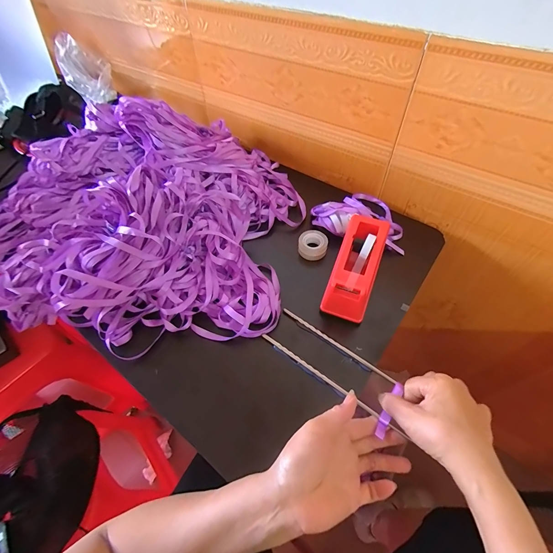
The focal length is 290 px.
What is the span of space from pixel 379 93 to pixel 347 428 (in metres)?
0.478

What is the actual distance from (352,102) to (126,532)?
65.1 cm

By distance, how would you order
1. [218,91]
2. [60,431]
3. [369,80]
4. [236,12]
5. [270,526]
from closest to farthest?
[270,526]
[369,80]
[236,12]
[60,431]
[218,91]

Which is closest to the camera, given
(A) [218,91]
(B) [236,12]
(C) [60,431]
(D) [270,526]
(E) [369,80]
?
(D) [270,526]

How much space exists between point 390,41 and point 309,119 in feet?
0.617

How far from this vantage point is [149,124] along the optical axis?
0.499 m

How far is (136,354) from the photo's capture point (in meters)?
0.397

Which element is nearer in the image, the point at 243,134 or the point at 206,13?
the point at 206,13

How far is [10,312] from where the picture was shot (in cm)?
44.6

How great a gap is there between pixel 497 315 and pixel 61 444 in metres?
0.911

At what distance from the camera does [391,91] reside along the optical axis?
0.445 metres

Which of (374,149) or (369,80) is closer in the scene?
(369,80)

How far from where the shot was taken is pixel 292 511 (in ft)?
0.838

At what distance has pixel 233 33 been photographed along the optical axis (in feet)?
1.775

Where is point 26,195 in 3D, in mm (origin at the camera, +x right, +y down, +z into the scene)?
(-444, -144, 519)

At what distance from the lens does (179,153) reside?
49.7cm

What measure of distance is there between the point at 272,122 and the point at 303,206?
0.223 metres

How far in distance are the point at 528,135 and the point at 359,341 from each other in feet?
1.146

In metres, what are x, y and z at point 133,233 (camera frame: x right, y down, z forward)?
(-0.191, -0.058, 0.392)

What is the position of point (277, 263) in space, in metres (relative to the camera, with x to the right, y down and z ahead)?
(0.001, -0.027, 0.580)

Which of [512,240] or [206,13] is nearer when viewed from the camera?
[512,240]

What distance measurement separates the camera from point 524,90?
359 millimetres

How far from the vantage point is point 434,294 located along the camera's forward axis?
0.668m
